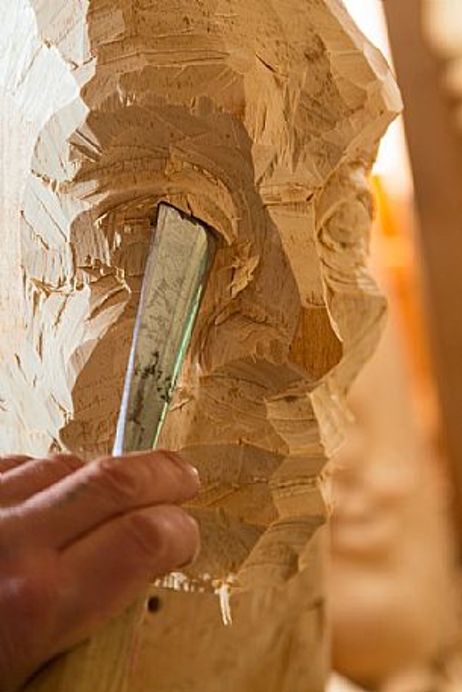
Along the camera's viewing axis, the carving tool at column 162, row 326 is 21.2 in out.
